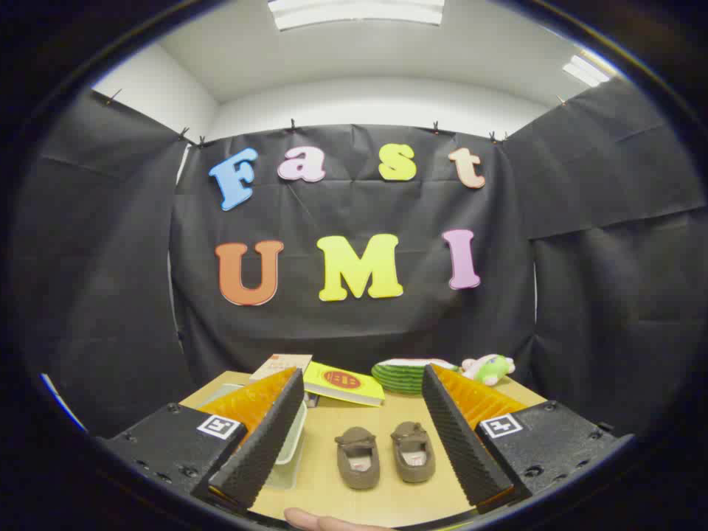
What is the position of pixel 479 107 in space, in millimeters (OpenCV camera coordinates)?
(907, -1356, 1167)

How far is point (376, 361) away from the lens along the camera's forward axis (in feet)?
3.019

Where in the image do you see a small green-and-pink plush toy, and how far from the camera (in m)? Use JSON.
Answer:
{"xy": [490, 367], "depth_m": 0.572}

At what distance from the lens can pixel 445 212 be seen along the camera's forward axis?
1.037 metres

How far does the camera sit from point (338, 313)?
969 mm

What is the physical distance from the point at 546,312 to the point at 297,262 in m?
1.205

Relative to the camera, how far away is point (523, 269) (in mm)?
948

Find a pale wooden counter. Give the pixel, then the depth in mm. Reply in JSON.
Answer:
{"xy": [393, 412], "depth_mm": 580}

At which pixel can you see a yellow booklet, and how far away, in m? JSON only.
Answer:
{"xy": [345, 383], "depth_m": 0.673}

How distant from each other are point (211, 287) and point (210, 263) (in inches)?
5.24

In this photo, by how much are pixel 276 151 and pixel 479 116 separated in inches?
54.83

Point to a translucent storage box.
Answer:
(291,446)

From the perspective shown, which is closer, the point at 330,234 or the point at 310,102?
the point at 330,234

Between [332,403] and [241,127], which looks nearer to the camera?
[332,403]

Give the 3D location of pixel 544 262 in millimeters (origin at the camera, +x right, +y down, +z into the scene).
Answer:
(915, -19, 869)

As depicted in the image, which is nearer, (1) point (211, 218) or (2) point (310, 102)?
(1) point (211, 218)

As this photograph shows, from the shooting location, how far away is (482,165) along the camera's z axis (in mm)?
1079

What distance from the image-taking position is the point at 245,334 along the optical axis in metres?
0.956

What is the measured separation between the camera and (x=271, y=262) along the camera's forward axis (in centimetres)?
102.0

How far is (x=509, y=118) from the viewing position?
113.3 cm

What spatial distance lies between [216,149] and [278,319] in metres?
1.214
